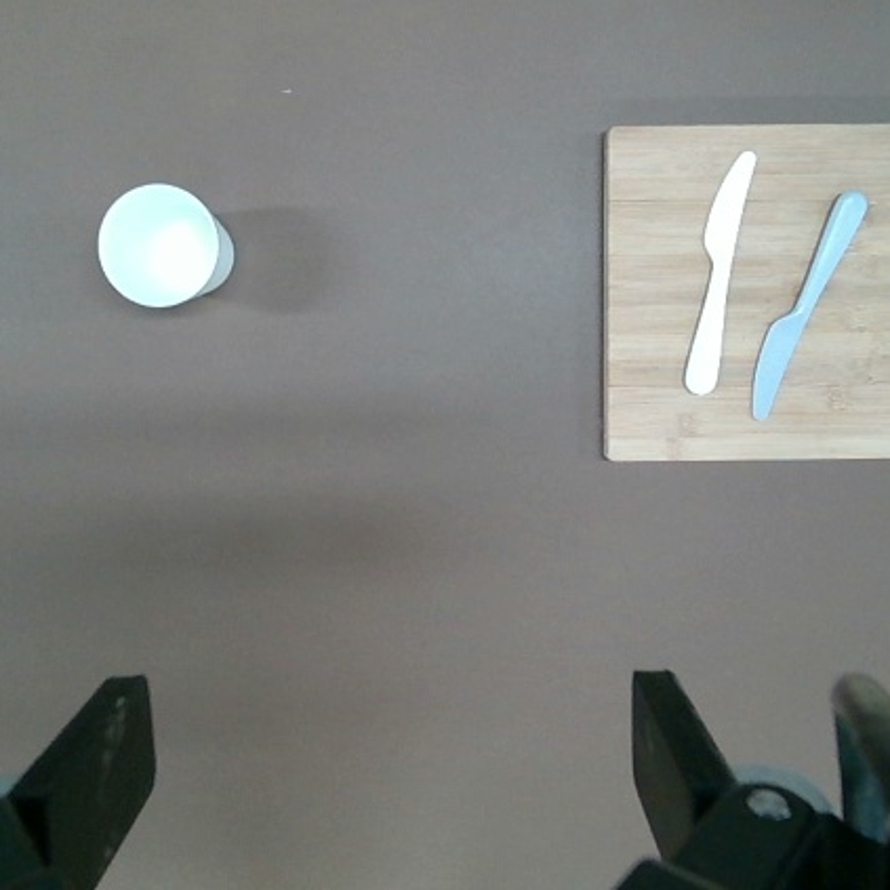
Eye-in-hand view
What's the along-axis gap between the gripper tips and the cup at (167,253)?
Approximately 37.8 centimetres.
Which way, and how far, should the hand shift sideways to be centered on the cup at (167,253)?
16.5 centimetres left, approximately.
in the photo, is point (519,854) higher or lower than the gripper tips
In the photo, point (519,854) appears lower than the gripper tips.
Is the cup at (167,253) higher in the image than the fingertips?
Yes.
